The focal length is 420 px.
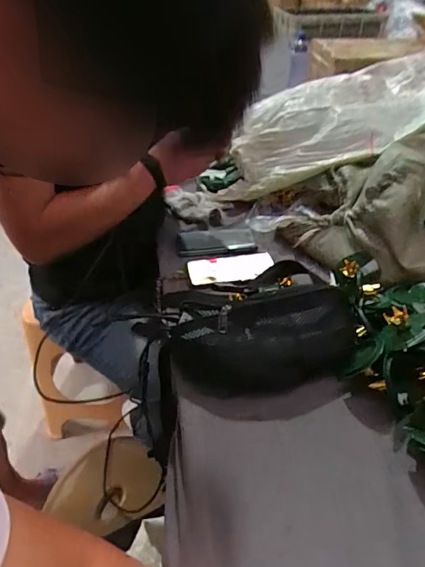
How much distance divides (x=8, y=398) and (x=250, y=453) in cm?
121.1

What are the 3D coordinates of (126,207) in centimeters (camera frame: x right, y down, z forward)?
(-14.4, -12.8, 70.1)

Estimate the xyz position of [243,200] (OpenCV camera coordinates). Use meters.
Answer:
(0.072, -0.193, 0.973)

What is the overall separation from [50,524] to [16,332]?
4.877 ft

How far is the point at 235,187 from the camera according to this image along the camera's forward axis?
983 mm

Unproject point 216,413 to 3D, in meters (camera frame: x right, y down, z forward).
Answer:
(0.005, 0.166, 0.534)

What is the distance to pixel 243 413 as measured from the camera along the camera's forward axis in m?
0.54

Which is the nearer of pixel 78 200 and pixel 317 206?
pixel 78 200

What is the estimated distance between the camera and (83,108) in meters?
0.32

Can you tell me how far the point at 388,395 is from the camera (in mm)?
545

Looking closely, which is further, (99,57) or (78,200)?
(78,200)

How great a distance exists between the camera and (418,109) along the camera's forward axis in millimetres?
984

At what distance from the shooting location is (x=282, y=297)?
23.59 inches

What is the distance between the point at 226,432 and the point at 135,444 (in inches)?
19.58

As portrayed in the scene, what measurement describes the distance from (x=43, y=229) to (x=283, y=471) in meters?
0.49

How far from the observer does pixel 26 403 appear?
140.7 centimetres

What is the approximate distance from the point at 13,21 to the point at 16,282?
5.367ft

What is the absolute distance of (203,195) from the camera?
0.98 meters

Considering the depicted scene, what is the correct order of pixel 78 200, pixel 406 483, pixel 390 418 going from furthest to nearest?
1. pixel 78 200
2. pixel 390 418
3. pixel 406 483

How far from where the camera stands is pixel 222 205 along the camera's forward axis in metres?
0.98

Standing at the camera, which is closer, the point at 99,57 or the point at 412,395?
the point at 99,57

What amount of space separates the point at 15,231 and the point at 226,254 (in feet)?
1.23

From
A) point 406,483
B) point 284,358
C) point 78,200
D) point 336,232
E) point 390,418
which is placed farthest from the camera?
point 336,232
